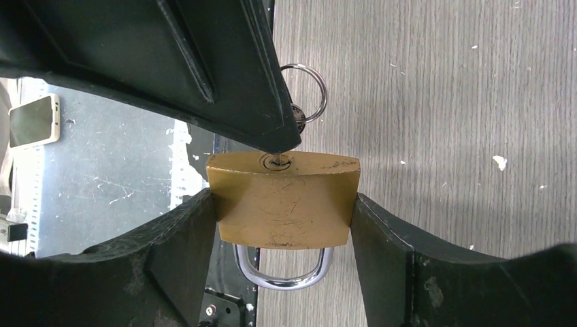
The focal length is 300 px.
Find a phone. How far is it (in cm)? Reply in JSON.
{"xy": [35, 117], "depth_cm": 50.2}
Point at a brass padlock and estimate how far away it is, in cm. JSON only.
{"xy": [285, 201], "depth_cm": 13.2}
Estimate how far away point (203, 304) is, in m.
0.309
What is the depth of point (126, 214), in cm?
39.3
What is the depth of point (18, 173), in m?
0.555
